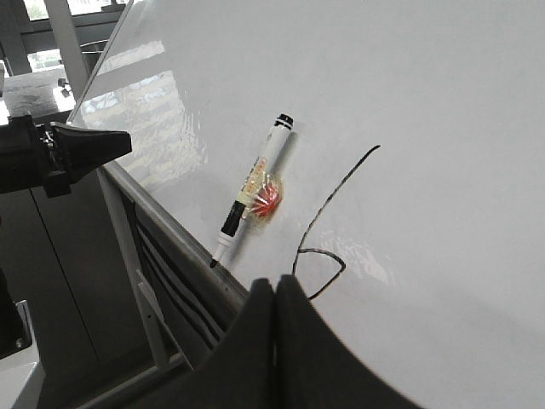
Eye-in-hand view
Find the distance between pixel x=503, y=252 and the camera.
0.213 m
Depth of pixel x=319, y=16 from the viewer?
0.388 m
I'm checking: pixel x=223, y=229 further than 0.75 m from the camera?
nope
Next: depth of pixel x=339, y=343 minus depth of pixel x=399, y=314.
-0.161 m
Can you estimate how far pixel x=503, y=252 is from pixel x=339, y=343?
0.169 m
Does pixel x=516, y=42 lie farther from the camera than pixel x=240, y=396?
yep
